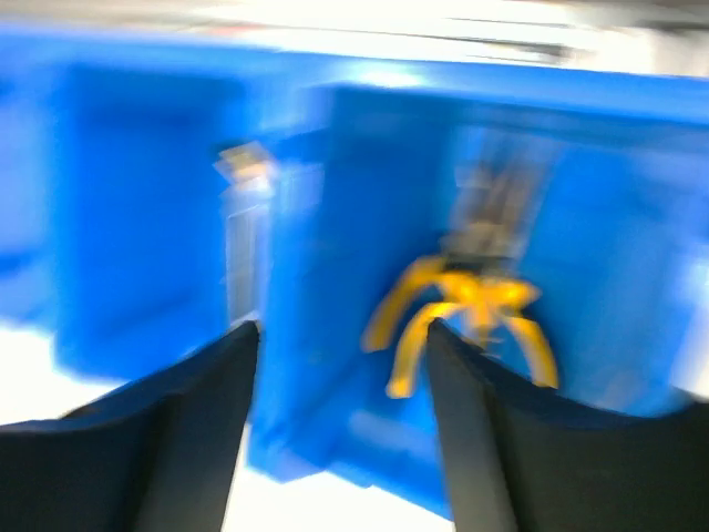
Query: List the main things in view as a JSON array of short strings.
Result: ["blue bin with compartments", "yellow ribbon bow", "clear narrow object", "black gripper fingers"]
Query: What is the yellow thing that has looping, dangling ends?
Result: A ribbon tied in a bow
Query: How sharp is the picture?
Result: The picture is quite blurry, with smeared details across much of it.
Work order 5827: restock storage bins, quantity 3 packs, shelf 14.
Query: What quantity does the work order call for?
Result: The work order calls for 3 packs.
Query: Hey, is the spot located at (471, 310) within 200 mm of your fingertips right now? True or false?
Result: True
